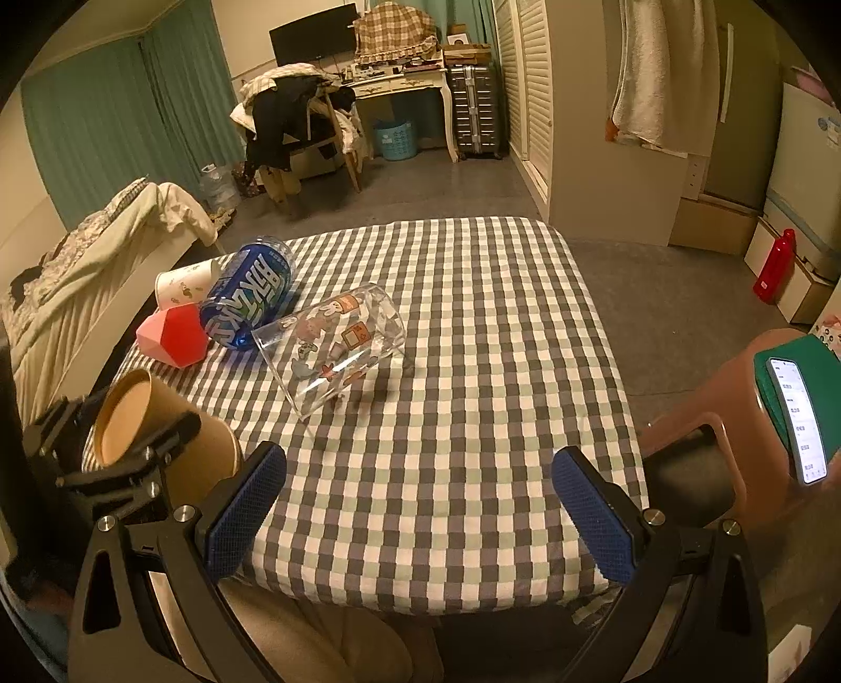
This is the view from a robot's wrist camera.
A gripper closing on the cup at pixel (325, 347) needs an opening of about 6 centimeters.
In terms of distance to the camera, between the blue-labelled bottle and the cup at pixel (325, 347) the larger belongs to the blue-labelled bottle.
The actual distance between the blue-labelled bottle at pixel (243, 300) and the cup at pixel (325, 347) is close to 11 centimeters.
